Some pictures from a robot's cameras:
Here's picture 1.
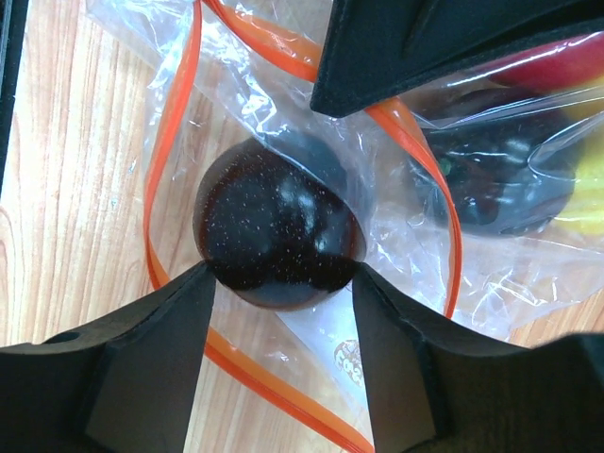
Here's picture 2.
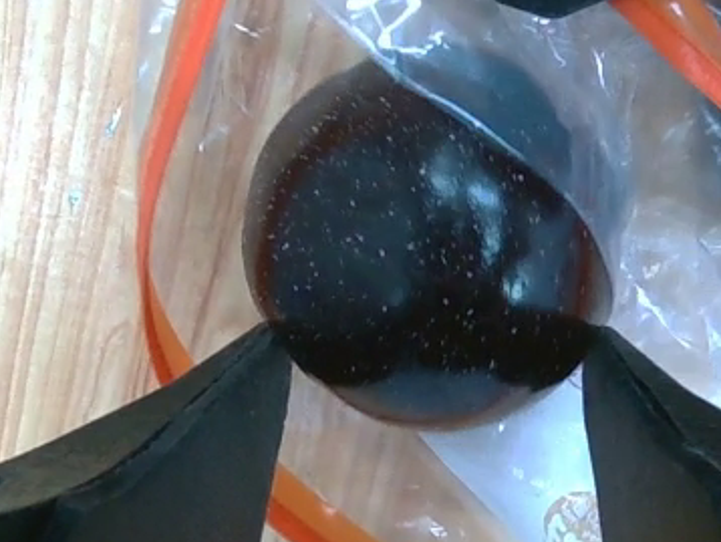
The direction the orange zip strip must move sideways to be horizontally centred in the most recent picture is right.
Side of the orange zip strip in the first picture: left.
